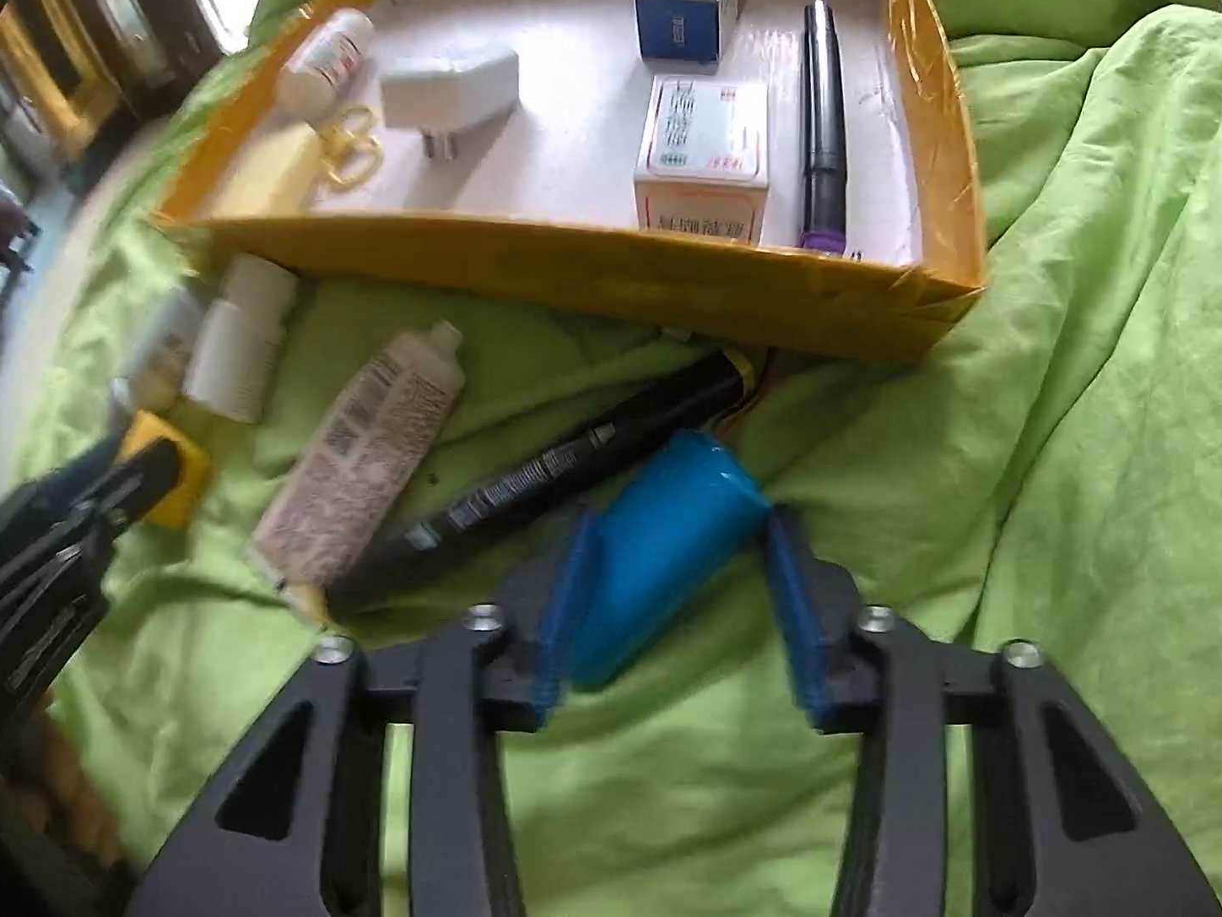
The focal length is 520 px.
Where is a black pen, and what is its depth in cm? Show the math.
Position in the image: (553, 469)
Endpoints: (526, 460), (553, 509)
Span in the image = √((553 - 526)² + (509 - 460)²) = 56 px
Actual span ≈ 1.4 cm
Distance from the camera = focal length × actual span / span in the image = 520 × 1.4 / 56 = 13.0 cm
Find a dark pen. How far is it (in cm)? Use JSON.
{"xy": [824, 116], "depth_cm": 15.4}
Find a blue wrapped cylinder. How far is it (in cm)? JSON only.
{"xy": [661, 546], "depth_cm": 11.3}
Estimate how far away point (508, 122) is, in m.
0.177
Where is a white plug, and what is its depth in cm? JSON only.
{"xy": [451, 94], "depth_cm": 14.2}
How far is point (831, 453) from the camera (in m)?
0.131
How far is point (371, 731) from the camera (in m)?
0.060
